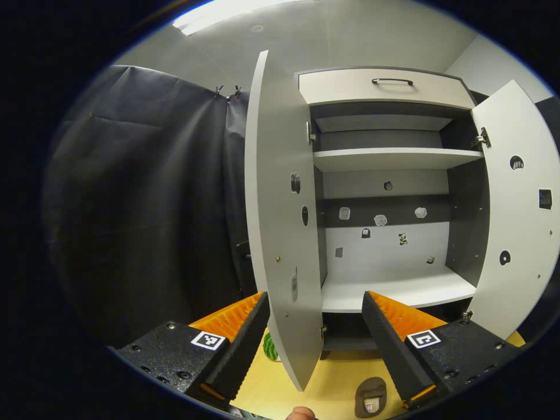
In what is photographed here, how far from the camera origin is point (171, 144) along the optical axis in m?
0.56

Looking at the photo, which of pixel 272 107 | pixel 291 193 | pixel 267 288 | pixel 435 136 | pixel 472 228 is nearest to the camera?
pixel 267 288

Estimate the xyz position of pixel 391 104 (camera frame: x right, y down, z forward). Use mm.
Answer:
(266, -315, 342)

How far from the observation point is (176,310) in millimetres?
472

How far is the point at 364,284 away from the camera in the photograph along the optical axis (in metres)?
0.50

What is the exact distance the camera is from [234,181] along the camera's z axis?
0.80m

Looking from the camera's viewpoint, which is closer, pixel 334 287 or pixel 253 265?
pixel 253 265

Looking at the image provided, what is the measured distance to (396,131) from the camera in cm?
54.7

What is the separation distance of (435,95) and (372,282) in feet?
2.20

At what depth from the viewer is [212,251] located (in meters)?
0.70

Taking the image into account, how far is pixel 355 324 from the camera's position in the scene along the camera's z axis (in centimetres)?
50.2

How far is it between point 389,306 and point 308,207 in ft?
0.88

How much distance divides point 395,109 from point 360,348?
80.1 cm

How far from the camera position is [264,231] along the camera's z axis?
187mm

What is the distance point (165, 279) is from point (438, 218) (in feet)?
3.23

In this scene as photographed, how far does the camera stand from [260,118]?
18.3cm

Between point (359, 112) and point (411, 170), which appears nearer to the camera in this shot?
point (359, 112)

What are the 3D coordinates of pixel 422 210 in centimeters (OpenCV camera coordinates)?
(51.4, 0.1, 53.2)

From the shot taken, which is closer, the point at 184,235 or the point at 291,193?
the point at 291,193

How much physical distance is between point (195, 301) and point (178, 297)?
0.262 ft

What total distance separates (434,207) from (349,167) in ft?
1.23

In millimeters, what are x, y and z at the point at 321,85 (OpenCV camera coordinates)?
(89, -376, 381)

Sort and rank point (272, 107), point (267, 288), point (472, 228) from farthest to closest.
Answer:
point (472, 228)
point (272, 107)
point (267, 288)
